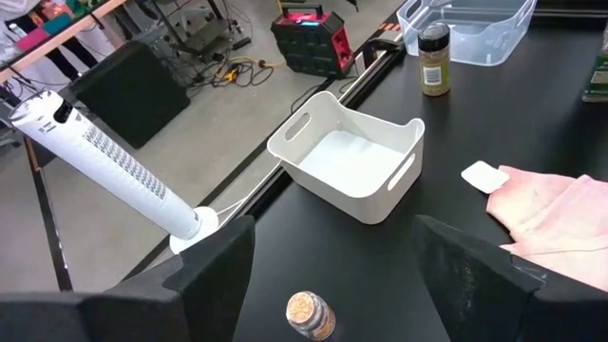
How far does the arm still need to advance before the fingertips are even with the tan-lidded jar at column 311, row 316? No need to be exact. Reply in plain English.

The fingertips would draw level with the tan-lidded jar at column 311, row 316 after a forward move of 14 centimetres.

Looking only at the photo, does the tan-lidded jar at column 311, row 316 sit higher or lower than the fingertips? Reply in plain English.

In the photo, the tan-lidded jar at column 311, row 316 appears lower than the fingertips.

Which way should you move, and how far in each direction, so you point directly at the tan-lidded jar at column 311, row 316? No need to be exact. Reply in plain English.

The horizontal and vertical correction to target the tan-lidded jar at column 311, row 316 is 1 centimetre to the left and 19 centimetres down.

